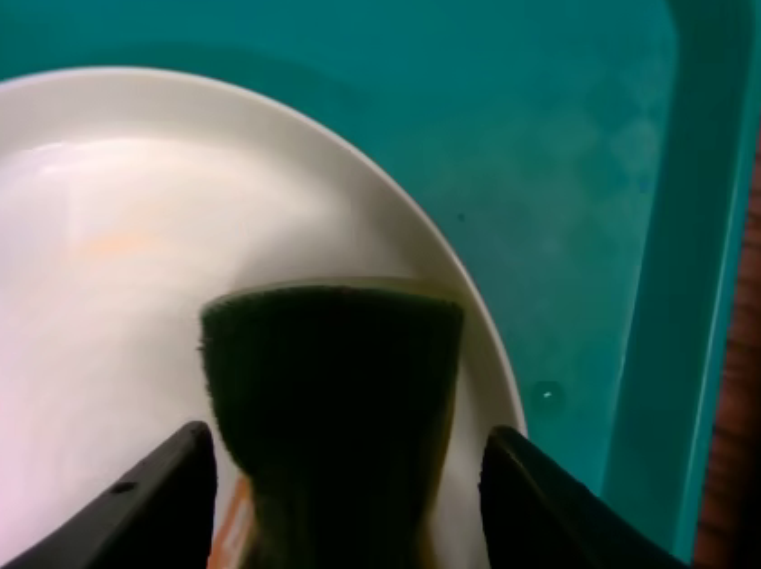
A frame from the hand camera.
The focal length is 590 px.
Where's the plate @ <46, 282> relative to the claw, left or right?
Left
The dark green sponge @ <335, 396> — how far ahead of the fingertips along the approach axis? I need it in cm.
4.2 cm
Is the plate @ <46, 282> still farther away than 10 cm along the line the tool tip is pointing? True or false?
False
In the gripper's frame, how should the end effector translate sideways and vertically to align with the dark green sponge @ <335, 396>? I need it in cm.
Left 0.3 cm and down 2.2 cm
